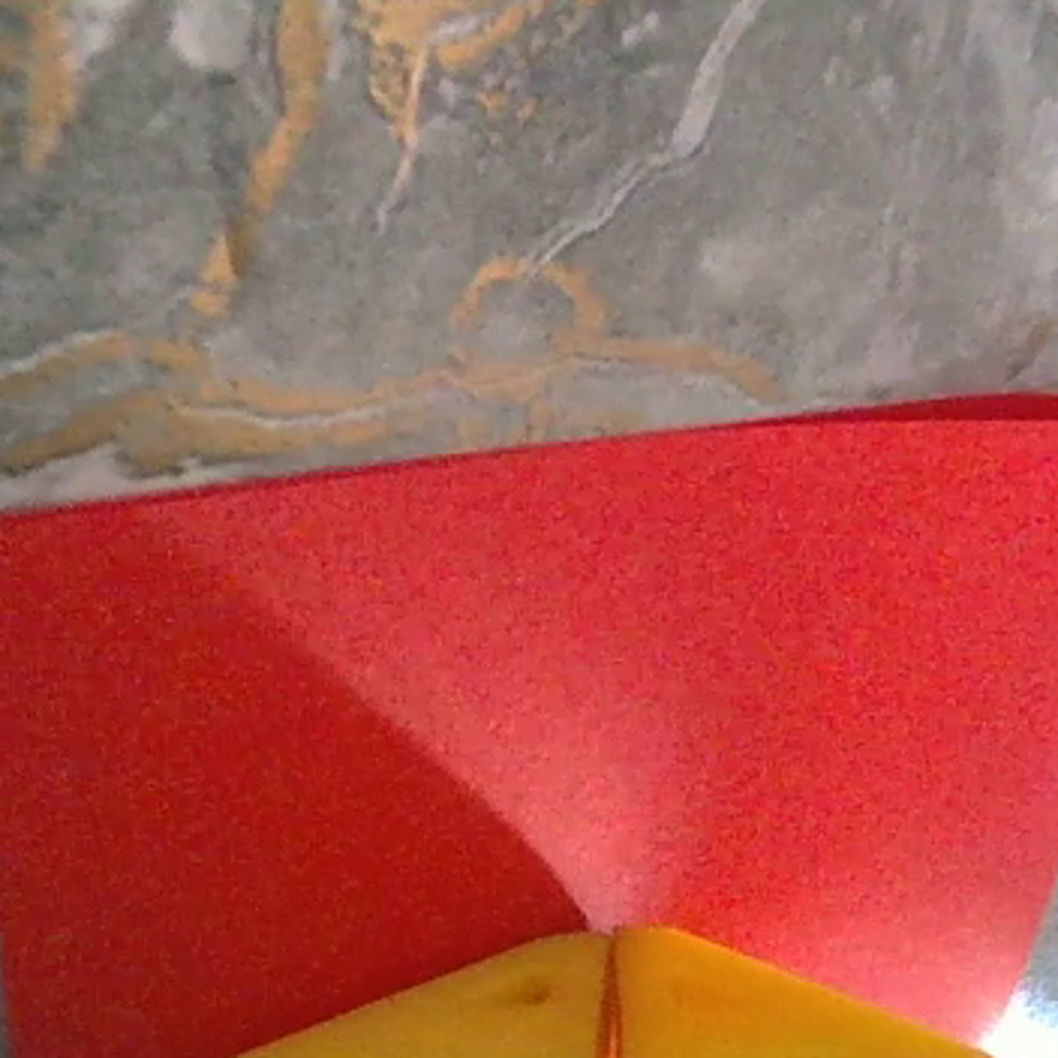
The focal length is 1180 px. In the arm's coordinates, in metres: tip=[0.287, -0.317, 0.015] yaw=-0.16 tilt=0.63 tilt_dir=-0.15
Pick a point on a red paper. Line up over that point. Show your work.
Red paper: at (770, 686)
Going straight down, the gripper lands at: (598, 988)
Gap right in the image ≈ 0.013 m
Gap up in the image ≈ 0.024 m
Image right, in the arm's axes = (cos(yaw), sin(yaw)) = (cos(-0.16), sin(-0.16)) = (0.987, -0.159)
Image up, in the arm's axes = (-sin(yaw), cos(yaw)) = (0.159, 0.987)
Move = gap right * image right + gap up * image up = 0.013 * (0.987, -0.159) + 0.024 * (0.159, 0.987) = (0.017, 0.022) m
Goal = tip + move = (0.287, -0.317) + (0.017, 0.022) = (0.304, -0.295) m
Length of the move = sqrt(0.017^2 + 0.022^2) = 0.028 m
Already lined up (within 0.02 m)? 0.028 >= 0.02, so no
